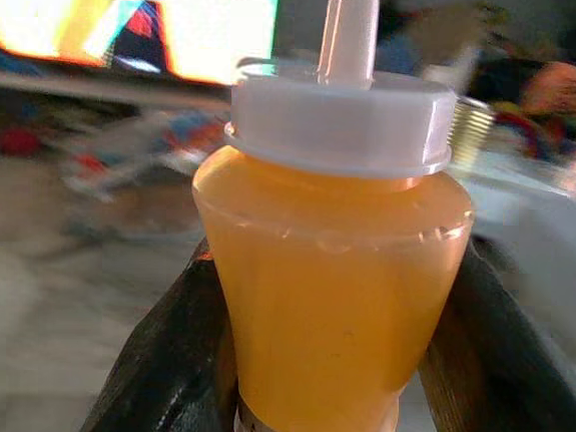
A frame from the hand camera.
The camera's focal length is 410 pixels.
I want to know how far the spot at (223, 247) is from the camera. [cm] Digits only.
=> 6.0
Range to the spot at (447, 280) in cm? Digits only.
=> 6.1
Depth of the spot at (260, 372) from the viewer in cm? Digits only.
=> 6.7
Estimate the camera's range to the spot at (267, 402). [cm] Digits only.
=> 7.0
